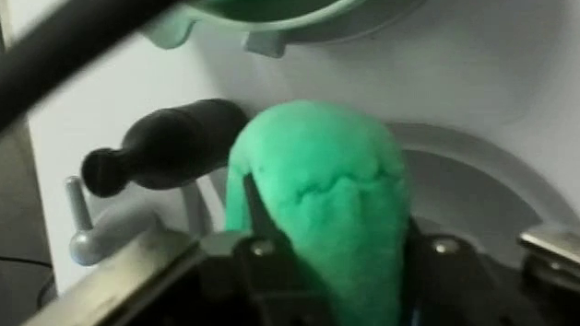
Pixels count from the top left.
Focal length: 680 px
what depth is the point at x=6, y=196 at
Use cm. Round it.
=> Roughly 152 centimetres.
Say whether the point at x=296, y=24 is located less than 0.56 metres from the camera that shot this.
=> Yes.
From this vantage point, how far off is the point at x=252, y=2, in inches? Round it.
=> Roughly 10 inches.
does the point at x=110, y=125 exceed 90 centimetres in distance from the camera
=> No.
